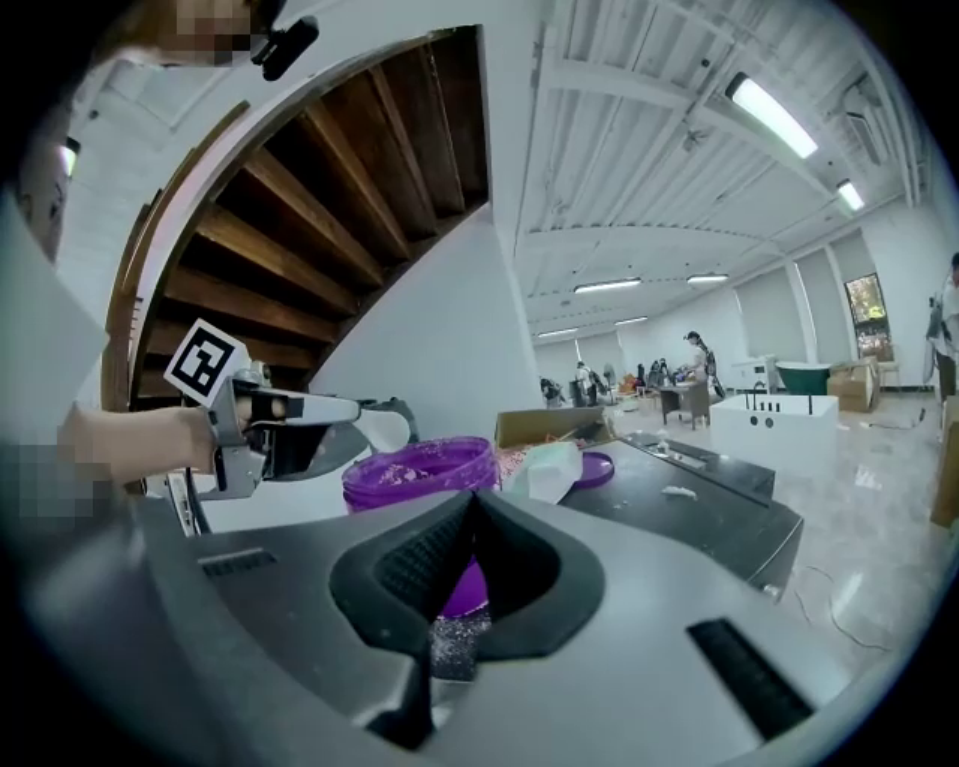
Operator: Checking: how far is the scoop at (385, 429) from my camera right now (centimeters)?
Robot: The distance from the camera to the scoop at (385, 429) is 24.7 cm.
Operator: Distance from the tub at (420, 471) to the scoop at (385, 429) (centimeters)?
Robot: distance from the scoop at (385, 429) to the tub at (420, 471) is roughly 8.4 cm
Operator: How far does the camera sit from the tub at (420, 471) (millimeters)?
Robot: The tub at (420, 471) appears at a camera distance of 289 mm.
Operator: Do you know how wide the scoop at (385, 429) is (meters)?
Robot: The scoop at (385, 429) measures 0.059 m across.
